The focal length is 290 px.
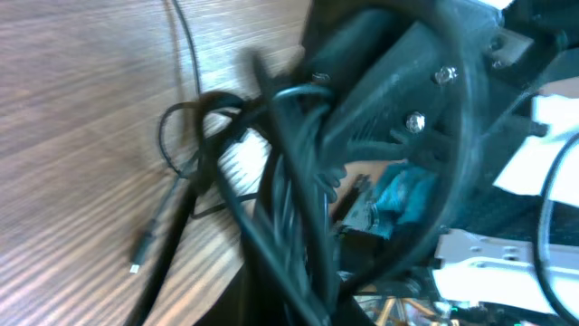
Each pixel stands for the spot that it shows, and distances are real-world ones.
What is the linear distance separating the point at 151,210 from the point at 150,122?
2.74 inches

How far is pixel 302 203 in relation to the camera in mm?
75

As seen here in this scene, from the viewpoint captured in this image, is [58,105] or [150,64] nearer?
[58,105]

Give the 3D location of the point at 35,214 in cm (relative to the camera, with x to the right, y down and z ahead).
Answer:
(-15.5, 3.1, 17.7)

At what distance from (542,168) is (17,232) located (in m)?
0.334

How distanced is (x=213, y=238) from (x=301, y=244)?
22.9 centimetres

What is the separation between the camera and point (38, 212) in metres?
0.177

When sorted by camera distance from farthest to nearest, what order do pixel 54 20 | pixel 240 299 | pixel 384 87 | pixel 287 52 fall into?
pixel 287 52, pixel 54 20, pixel 384 87, pixel 240 299

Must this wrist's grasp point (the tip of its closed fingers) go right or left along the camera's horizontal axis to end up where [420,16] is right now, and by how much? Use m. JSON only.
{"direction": "right", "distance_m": 0.044}

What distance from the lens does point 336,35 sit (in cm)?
9.2

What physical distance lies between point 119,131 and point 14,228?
0.271ft

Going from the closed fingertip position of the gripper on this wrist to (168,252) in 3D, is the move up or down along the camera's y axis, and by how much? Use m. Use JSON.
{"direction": "down", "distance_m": 0.041}

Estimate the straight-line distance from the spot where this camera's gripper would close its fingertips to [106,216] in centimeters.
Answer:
17.1

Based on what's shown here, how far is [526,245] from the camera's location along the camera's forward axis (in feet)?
0.913

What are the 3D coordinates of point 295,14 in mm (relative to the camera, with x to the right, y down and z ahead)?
(6, -182, 356)

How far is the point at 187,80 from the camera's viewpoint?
0.819 ft

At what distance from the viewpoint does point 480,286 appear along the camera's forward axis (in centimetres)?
28.9

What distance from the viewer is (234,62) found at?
0.947ft

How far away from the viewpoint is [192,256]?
26.5cm

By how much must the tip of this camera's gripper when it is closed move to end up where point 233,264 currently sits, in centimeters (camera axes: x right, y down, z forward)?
(-5.8, 7.2, 21.0)

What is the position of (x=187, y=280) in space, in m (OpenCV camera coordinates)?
(-0.092, 0.105, 0.263)

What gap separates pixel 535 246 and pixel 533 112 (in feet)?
0.500

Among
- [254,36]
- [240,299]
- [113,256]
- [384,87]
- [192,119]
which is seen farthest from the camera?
[254,36]

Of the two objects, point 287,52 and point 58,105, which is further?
point 287,52

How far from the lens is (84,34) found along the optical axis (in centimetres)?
19.0

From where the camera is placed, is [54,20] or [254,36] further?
[254,36]

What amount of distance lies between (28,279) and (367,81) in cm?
22.3
